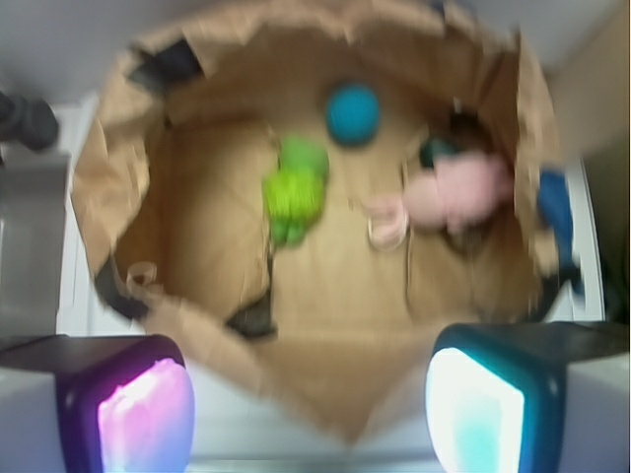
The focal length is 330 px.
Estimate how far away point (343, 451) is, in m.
0.228
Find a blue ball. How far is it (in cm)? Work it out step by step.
Position in the image: (353, 105)
Opposite edges: (352, 85), (352, 145)
Size in the image = 145 - 85 = 60 px
Real size ≈ 4.4 cm
Depth = focal length * real size / size in the image = 330 * 4.4 / 60 = 24.2 cm
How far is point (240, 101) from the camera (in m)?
0.258
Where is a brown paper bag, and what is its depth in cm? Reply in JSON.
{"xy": [174, 163], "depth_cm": 26.1}
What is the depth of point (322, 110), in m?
0.265
